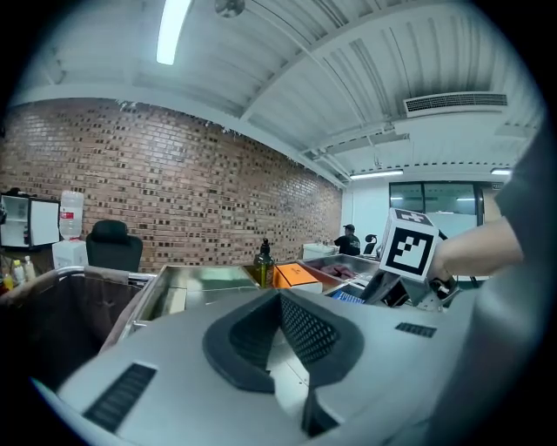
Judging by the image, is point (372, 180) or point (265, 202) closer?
point (265, 202)

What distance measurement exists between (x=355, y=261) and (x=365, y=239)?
2.703 metres

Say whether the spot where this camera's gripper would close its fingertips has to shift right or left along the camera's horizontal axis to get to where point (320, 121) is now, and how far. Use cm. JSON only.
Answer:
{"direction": "right", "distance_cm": 86.6}

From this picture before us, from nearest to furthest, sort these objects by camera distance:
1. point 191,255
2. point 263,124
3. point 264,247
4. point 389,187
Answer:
point 264,247 → point 191,255 → point 263,124 → point 389,187

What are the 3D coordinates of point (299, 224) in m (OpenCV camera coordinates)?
(0.530, 0.084, 3.681)

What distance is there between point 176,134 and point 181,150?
0.306 metres

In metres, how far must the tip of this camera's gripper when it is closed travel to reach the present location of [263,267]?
0.333

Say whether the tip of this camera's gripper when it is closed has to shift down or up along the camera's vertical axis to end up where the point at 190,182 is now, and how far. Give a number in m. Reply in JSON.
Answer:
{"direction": "up", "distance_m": 0.687}

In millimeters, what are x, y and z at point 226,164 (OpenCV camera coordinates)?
(-1006, -1062, 2244)

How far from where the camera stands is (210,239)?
214.2cm

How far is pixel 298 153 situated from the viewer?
10.812ft

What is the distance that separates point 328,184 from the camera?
4.545 metres

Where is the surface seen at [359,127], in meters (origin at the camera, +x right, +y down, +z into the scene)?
(1.683, -2.025, 2.257)

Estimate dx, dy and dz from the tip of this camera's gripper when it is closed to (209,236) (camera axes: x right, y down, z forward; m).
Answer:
(-1.254, 0.211, 2.018)

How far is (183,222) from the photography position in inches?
72.30

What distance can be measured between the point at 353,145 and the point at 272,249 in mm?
3340

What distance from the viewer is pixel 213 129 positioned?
6.576 ft

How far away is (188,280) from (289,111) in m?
3.138

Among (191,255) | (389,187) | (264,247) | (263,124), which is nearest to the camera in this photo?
(264,247)

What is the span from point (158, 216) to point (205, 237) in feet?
2.718

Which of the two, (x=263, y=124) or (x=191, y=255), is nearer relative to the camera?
(x=191, y=255)

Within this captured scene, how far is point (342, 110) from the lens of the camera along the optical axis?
201.2cm

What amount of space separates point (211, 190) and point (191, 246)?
39.32 inches

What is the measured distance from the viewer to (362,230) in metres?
4.602

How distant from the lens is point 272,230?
307.3 centimetres

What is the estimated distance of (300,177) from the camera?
11.728 ft

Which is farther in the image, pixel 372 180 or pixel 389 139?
pixel 372 180
